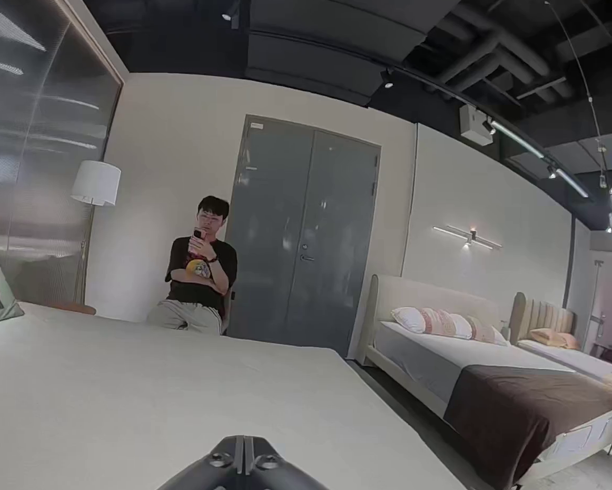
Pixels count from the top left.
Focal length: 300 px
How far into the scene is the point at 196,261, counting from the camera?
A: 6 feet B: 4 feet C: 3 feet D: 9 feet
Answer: A
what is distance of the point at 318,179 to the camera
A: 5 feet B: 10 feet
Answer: B
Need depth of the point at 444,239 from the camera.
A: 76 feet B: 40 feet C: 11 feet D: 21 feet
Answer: C
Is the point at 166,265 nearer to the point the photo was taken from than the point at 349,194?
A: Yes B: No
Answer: A
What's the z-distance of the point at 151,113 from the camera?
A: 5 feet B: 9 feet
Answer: B
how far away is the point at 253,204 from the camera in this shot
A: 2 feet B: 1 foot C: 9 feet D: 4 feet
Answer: C
